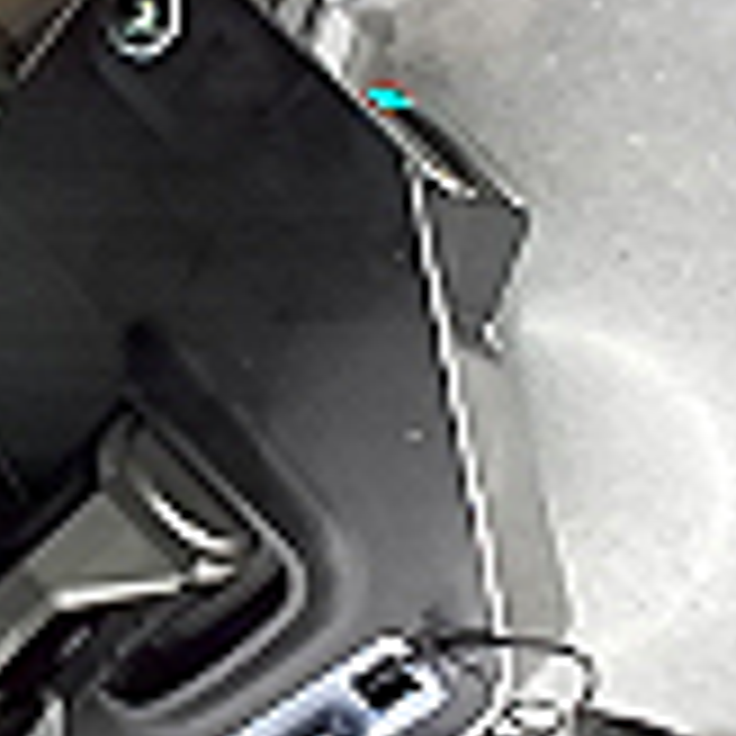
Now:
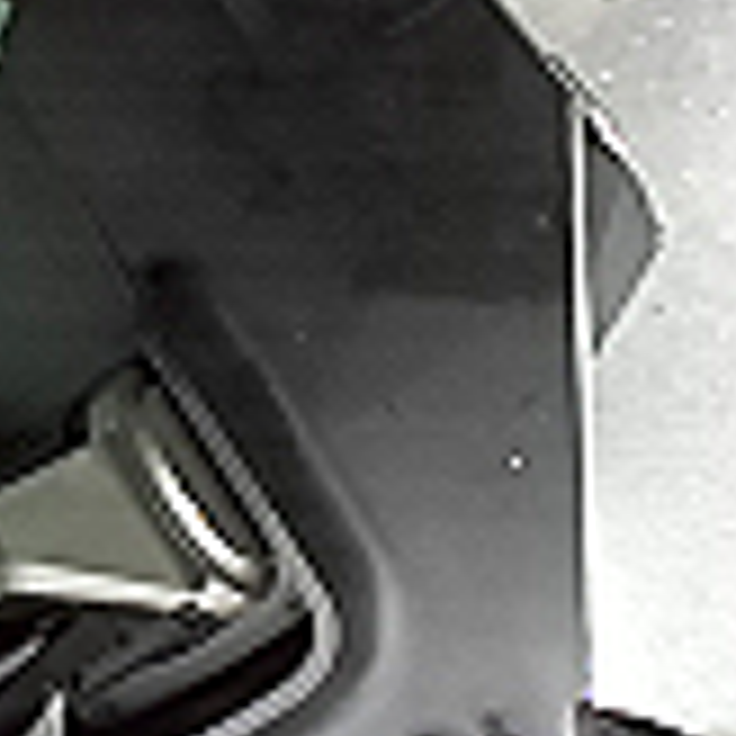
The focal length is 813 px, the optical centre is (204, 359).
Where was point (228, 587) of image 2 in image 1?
[214, 564]
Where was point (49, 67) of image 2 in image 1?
[22, 181]
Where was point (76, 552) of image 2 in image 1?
[97, 571]
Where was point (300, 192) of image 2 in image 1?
[225, 256]
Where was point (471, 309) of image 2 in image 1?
[362, 328]
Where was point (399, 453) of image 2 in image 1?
[329, 442]
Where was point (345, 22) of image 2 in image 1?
[231, 117]
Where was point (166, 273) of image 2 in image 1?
[138, 334]
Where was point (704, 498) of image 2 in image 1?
[654, 383]
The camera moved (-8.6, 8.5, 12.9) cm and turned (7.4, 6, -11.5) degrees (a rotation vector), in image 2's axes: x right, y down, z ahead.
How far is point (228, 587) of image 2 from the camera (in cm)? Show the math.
In image 1: (214, 564)
Lens distortion: small
With the camera's turn undone = (214, 564) rotated by (-7.4, -6, 11.5) degrees = (74, 670)
Shift in x = 74 - 228 = -154 px
Pixels from centre = 74 - 204 = -130 px
Depth = (focal length × move right - pixels from centre × move ahead) / shift = (813 × (-8.6) - (-130) × 12.9) / (-154) = (-6991.8 - (-1677)) / (-154) = -5314.8 / (-154) = 34.5 cm
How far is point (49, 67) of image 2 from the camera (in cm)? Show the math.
In image 1: (22, 181)
Lens distortion: small
With the camera's turn undone = (22, 181) rotated by (-7.4, -6, 11.5) degrees = (-35, 244)
Shift in y = 244 - 67 = 177 px
Pixels from centre = 244 - 359 = -115 px
Depth = (focal length × move down - pixels from centre × move ahead) / shift = (813 × 8.5 - (-115) × 12.9) / 177 = (6910.5 - (-1483.5)) / 177 = 8394 / 177 = 47.4 cm
